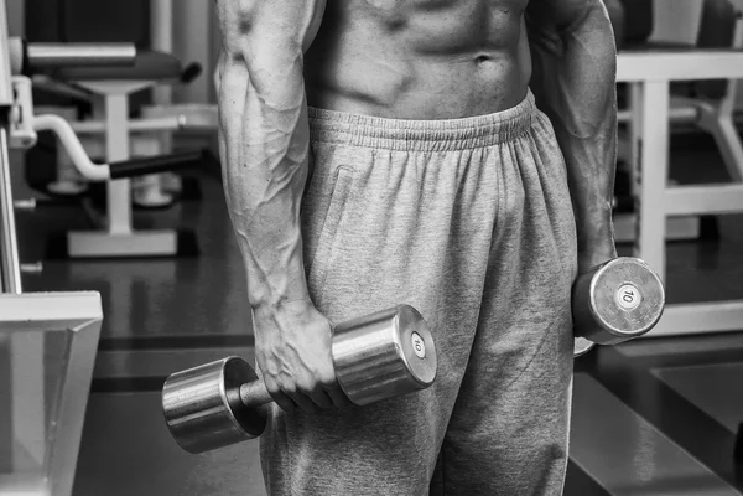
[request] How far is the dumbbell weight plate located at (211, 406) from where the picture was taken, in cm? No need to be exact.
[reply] 247 cm.
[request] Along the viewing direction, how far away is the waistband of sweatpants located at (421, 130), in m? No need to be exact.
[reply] 2.46 m.
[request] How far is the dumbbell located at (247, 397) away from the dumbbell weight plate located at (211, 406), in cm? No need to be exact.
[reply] 5 cm.
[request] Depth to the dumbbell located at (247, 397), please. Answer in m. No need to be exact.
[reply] 2.48 m.
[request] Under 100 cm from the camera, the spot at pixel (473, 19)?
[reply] No.
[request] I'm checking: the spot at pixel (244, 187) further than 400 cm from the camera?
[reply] No.
